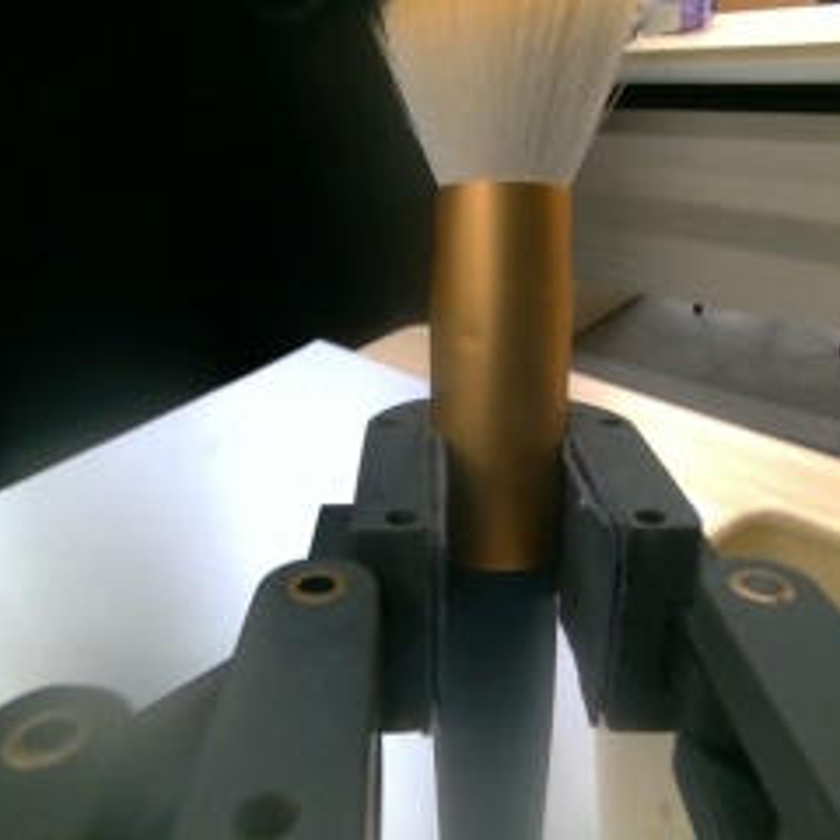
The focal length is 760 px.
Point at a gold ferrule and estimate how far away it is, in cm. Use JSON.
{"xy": [502, 271], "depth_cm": 7.7}
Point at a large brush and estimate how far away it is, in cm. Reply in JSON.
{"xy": [502, 61], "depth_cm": 8.0}
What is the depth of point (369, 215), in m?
1.481
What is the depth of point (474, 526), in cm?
8.8
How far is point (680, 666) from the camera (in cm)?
7.2
